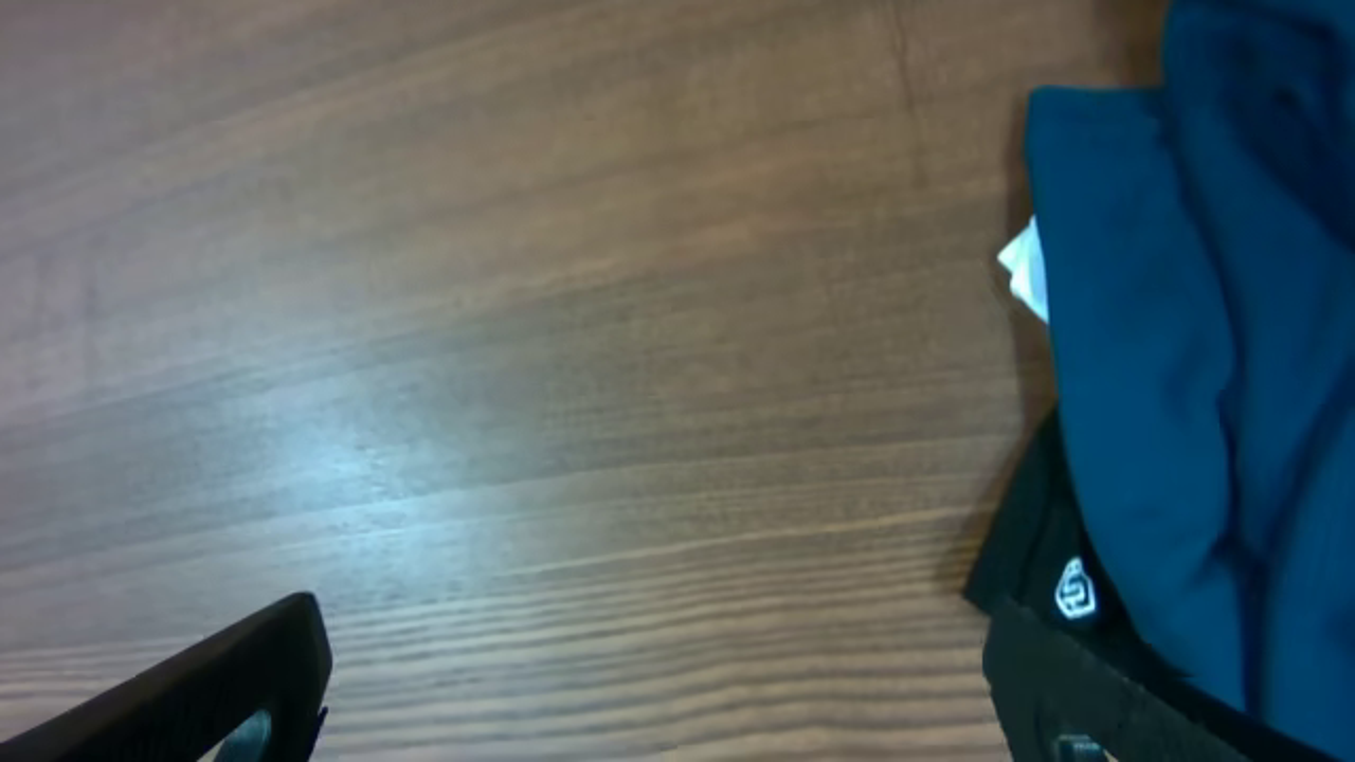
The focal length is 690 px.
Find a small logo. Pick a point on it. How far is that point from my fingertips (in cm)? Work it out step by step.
Where the fingertips would meet: pixel (669, 630), depth ≈ 9.5 cm
Small logo: pixel (1070, 593), depth ≈ 22.9 cm
Forward = object depth − fingertip depth = 22.9 − 9.5 = 13.4 cm
Right of the fingertips ≈ 13.4 cm
Down from the fingertips ≈ 3.8 cm
Total distance = √(forward² + right² + down²) = √(13.4² + 13.4² + 3.8²) = 19.3 cm
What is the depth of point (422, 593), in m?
0.294
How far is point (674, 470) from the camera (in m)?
0.281
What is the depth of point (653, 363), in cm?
29.3
